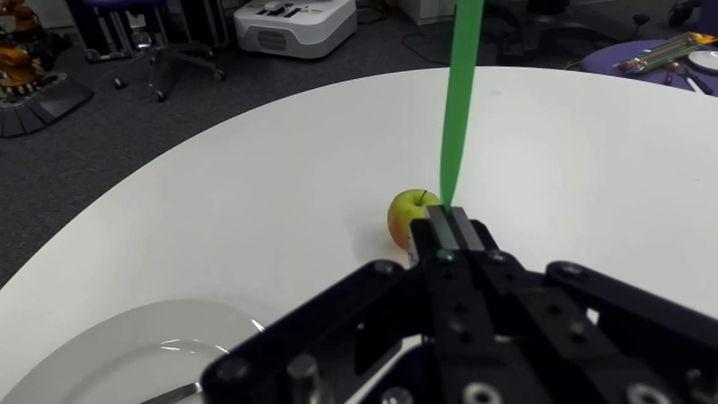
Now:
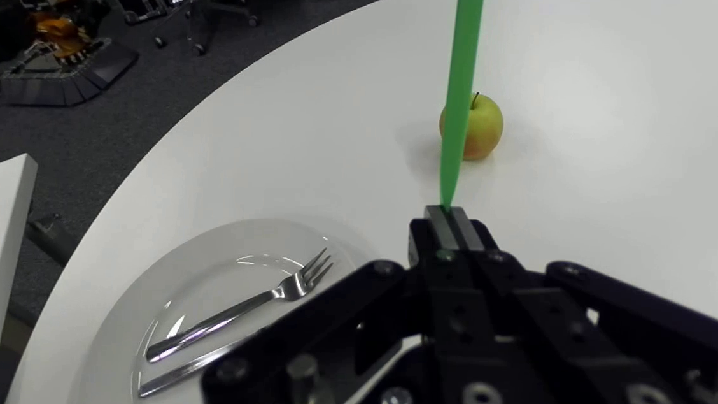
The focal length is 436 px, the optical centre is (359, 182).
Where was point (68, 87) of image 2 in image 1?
[9, 118]
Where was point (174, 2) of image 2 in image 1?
[140, 46]
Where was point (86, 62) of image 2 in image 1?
[34, 94]
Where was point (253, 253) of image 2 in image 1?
[179, 337]
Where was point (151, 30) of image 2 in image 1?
[111, 71]
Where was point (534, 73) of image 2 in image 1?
[479, 173]
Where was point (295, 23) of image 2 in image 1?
[260, 83]
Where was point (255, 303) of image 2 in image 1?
[176, 396]
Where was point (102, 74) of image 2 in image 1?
[50, 108]
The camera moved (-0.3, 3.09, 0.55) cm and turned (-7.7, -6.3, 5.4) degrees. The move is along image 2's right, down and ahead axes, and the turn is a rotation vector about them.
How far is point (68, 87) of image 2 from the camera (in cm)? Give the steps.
Same point in image 1: (9, 118)
Lens distortion: small
Without the rotation = (9, 118) rotated by (7.7, 6.3, -5.4) degrees = (68, 94)
Parallax in y = 94 - 87 = 7 px, too small to triangulate
Estimated depth ~ 229.9 cm
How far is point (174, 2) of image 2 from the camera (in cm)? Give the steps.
Same point in image 1: (140, 46)
Lens distortion: small
Without the rotation = (140, 46) rotated by (7.7, 6.3, -5.4) degrees = (174, 7)
Parallax in y = 7 - 2 = 5 px, too small to triangulate
Estimated depth ~ 270.6 cm
